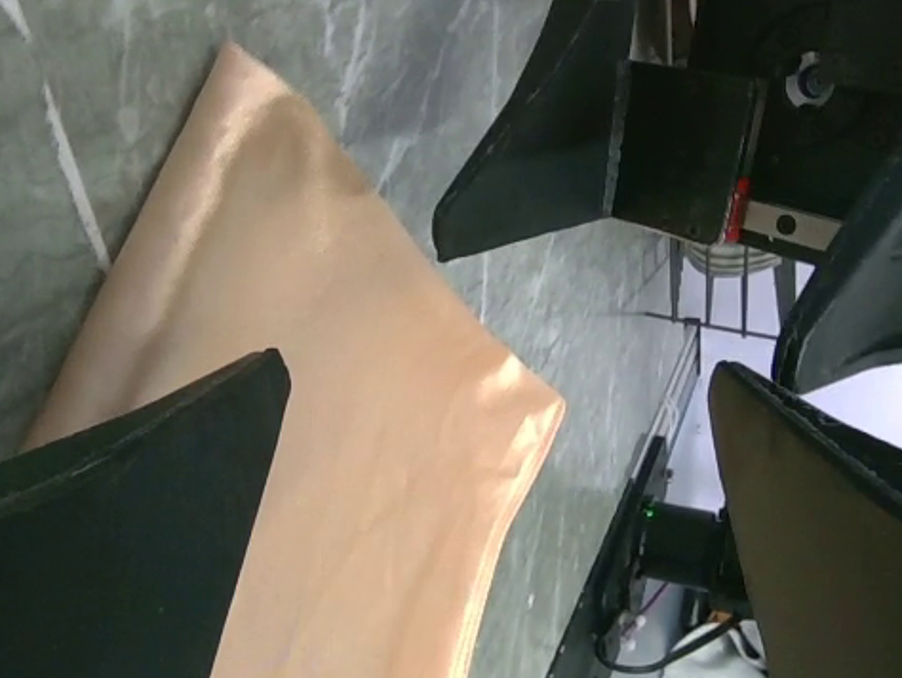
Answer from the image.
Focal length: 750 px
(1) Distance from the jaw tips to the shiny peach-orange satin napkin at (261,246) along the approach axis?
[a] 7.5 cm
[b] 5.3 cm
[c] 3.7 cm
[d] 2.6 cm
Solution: [b]
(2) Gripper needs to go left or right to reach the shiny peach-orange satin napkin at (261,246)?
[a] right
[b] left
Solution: [b]
